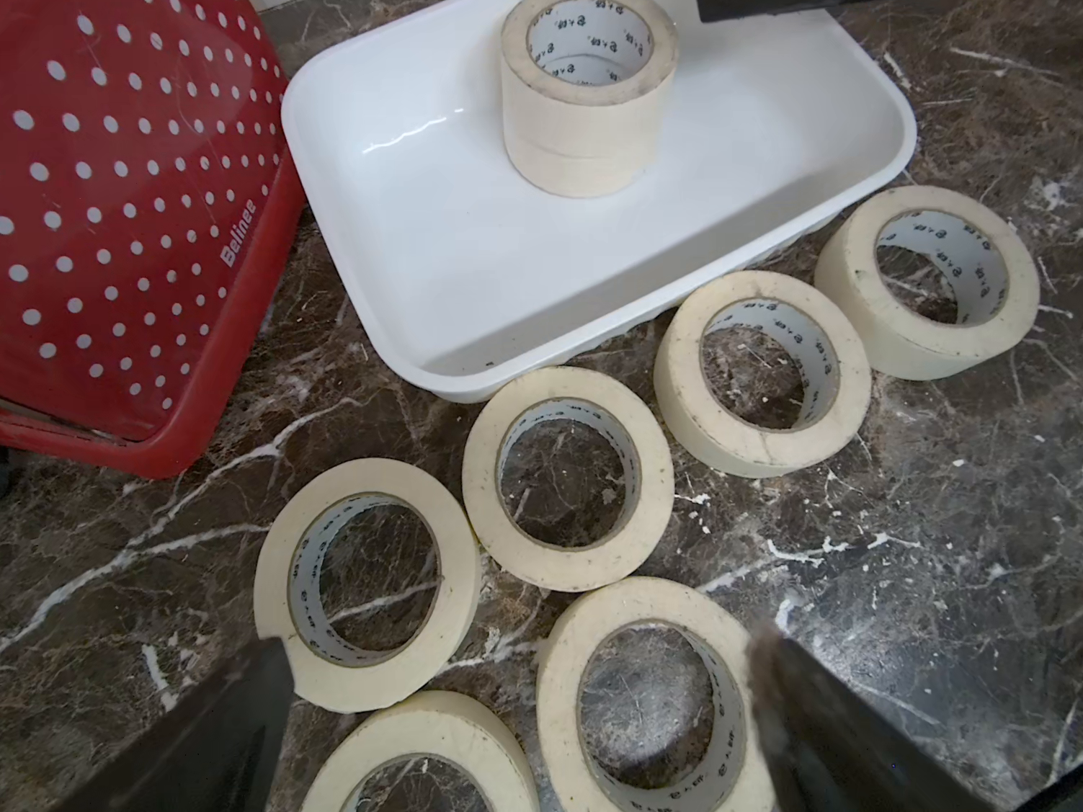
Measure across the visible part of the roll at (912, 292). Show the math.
Real size ~ 12.1 cm
Endpoints: (857, 331), (1008, 226)
Size in the image = sqrt((1008 - 857)**2 + (331 - 226)**2) = 184 px
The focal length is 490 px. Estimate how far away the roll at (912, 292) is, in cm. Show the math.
Distance from the camera = focal length * real size / size in the image = 490 * 12.1 / 184 = 32.2 cm
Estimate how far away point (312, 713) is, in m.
0.265
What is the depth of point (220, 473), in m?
0.306
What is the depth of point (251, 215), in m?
0.305
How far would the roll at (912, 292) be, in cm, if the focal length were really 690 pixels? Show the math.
Distance from the camera = focal length * real size / size in the image = 690 * 12.1 / 184 = 45.4 cm
